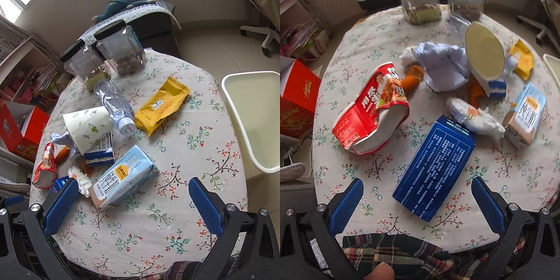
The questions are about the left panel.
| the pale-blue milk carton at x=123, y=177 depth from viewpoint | 19.7 centimetres |
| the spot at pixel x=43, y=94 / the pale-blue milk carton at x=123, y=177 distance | 134.4 centimetres |
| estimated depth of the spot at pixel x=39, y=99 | 110.9 centimetres |
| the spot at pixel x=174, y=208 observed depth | 17.8 centimetres |
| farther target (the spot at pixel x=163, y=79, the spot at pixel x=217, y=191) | the spot at pixel x=163, y=79 |
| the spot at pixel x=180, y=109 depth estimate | 24.7 centimetres |
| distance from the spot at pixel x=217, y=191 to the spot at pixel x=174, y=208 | 6.8 centimetres |
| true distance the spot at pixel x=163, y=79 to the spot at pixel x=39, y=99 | 141.1 centimetres |
